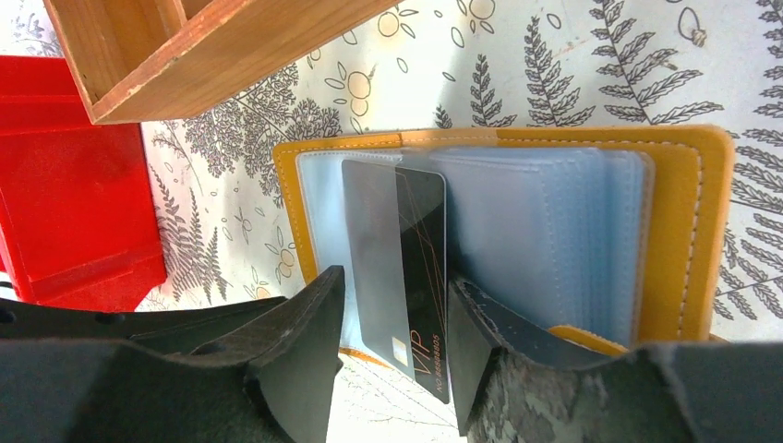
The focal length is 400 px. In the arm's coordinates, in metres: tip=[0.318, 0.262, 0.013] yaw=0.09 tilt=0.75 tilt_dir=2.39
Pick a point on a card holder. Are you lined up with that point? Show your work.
Card holder: pixel (688, 231)
Going straight down, the gripper lands at: (393, 275)
Gap right in the picture ≈ 0.084 m
Gap up in the picture ≈ 0.035 m
Picture right, in the arm's axes = (cos(yaw), sin(yaw)) = (cos(0.09), sin(0.09)) = (0.996, 0.090)
Picture up, in the arm's axes = (-sin(yaw), cos(yaw)) = (-0.090, 0.996)
Move = gap right × picture right + gap up × picture up = 0.084 × (0.996, 0.090) + 0.035 × (-0.090, 0.996) = (0.081, 0.042) m
Target = tip + move = (0.318, 0.262) + (0.081, 0.042) = (0.399, 0.304) m
Length of the move = √(0.081² + 0.042²) = 0.091 m
Lined up (within 0.02 m)? 0.091 ≥ 0.02, so no
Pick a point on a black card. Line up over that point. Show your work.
Black card: pixel (423, 248)
Going straight down, the gripper lands at: (393, 275)
Gap right in the picture ≈ 0.017 m
Gap up in the picture ≈ 0.017 m
Picture right, in the arm's axes = (cos(yaw), sin(yaw)) = (cos(0.09), sin(0.09)) = (0.996, 0.090)
Picture up, in the arm's axes = (-sin(yaw), cos(yaw)) = (-0.090, 0.996)
Move = gap right × picture right + gap up × picture up = 0.017 × (0.996, 0.090) + 0.017 × (-0.090, 0.996) = (0.015, 0.018) m
Target = tip + move = (0.318, 0.262) + (0.015, 0.018) = (0.333, 0.280) m
Length of the move = √(0.015² + 0.018²) = 0.023 m
Lined up before the move (within 0.02 m)? 0.023 ≥ 0.02, so no
